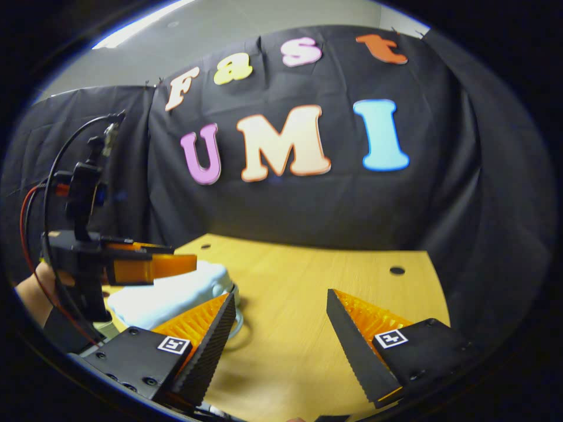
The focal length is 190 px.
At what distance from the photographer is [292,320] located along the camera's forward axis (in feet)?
1.358

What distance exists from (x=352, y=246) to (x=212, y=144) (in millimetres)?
809

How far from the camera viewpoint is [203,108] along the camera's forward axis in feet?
2.624

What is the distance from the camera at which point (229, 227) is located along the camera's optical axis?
926mm

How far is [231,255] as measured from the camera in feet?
2.549

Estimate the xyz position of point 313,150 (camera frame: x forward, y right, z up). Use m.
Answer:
(0.699, 0.126, 0.269)

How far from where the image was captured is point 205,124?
80.8cm

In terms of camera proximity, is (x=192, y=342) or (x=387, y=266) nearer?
(x=192, y=342)

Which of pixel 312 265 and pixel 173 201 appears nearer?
pixel 312 265

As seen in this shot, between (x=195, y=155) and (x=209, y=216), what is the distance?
1.205 ft

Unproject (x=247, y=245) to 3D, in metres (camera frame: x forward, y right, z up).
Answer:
(0.855, -0.156, -0.180)

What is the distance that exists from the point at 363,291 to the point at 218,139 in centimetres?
91.4

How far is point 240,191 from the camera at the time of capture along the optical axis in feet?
2.758

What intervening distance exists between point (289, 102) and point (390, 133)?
43.0 centimetres

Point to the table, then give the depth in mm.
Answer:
(325, 282), 558 mm

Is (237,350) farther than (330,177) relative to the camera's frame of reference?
No

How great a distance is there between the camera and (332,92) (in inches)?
24.12

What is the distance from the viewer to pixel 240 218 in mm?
885

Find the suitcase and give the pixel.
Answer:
(170, 293)
